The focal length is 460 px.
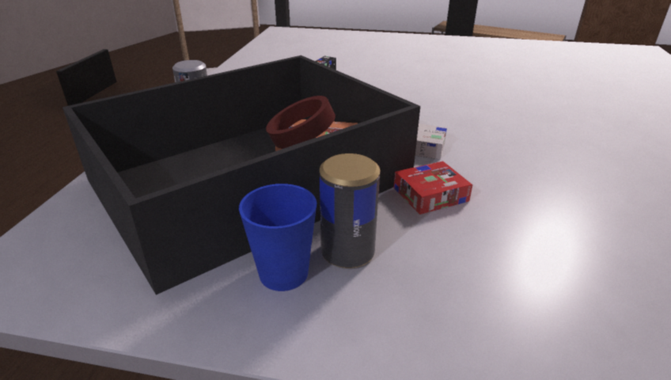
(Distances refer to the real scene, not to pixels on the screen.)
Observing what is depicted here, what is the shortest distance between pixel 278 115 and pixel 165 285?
0.275 metres

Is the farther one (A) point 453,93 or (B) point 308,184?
(A) point 453,93

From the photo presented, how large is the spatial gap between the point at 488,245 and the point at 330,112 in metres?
0.266

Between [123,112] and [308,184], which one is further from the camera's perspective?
[123,112]

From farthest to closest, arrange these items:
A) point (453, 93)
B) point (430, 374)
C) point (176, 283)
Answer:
point (453, 93) → point (176, 283) → point (430, 374)

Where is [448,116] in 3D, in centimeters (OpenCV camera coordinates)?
(22.3, -14.5, 90.0)

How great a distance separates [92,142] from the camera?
546mm

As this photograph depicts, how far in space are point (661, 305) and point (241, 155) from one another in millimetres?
602

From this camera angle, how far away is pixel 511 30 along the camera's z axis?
6.866ft

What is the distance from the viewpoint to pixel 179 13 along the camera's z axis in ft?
7.416

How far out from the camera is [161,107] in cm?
71.1

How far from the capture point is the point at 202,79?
2.403ft

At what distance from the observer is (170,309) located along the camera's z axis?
1.586ft

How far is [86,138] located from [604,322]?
620mm

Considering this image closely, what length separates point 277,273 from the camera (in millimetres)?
486

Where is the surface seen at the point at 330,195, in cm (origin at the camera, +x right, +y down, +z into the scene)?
(-0.5, 0.5, 48.4)

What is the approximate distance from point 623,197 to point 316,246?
17.93 inches

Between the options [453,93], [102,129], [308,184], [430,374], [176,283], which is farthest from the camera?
[453,93]

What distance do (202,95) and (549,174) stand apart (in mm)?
570

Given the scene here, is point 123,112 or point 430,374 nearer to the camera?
point 430,374

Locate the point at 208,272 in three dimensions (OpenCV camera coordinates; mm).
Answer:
(-148, 96, 531)

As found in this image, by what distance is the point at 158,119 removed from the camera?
2.352ft

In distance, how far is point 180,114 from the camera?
0.735 metres
